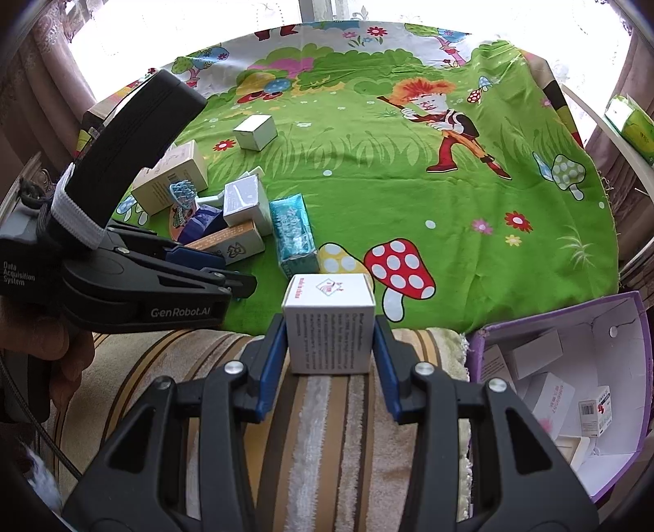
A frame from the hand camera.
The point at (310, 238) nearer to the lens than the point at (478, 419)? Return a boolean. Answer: false
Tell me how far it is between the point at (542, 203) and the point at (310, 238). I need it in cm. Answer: about 26.8 cm
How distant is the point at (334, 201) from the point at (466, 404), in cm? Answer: about 21.4 cm
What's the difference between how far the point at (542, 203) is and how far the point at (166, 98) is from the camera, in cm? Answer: about 15.0 cm
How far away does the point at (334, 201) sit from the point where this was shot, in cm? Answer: about 24.6 cm
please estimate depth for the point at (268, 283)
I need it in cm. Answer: about 20.7 cm
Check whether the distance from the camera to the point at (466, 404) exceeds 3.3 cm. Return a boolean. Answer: true
